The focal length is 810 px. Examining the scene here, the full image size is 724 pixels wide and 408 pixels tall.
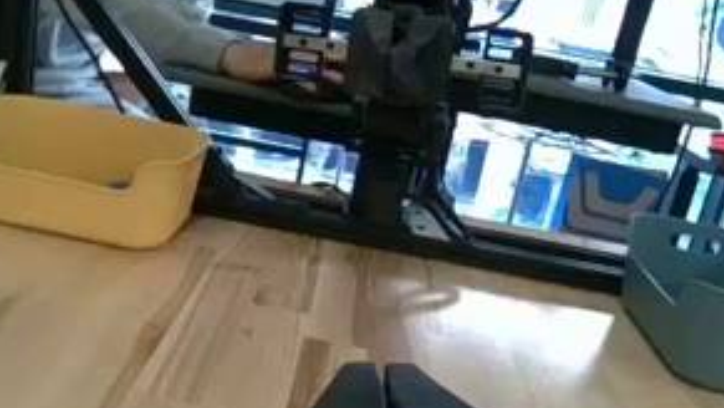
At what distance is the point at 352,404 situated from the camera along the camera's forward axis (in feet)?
0.30

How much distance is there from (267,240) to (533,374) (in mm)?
276

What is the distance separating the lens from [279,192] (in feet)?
2.69

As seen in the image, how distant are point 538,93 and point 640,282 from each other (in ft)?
1.52

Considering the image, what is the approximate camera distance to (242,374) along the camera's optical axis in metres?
0.48

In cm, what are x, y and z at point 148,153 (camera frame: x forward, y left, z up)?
(72.6, 19.4, 4.6)

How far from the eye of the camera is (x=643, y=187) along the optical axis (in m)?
3.54

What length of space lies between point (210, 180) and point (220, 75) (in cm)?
42.3

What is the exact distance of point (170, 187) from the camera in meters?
0.63

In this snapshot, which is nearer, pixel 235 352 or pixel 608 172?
pixel 235 352

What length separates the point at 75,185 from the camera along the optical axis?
0.61 meters

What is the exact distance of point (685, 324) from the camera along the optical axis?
23.72 inches

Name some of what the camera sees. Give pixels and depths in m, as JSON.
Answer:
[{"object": "yellow bin", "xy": [73, 195], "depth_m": 0.618}]

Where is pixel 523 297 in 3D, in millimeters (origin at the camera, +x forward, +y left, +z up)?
(718, -140, -83)

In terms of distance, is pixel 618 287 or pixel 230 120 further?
pixel 230 120

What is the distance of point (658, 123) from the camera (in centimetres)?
110.6

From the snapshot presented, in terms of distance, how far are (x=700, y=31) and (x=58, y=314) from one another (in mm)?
3503
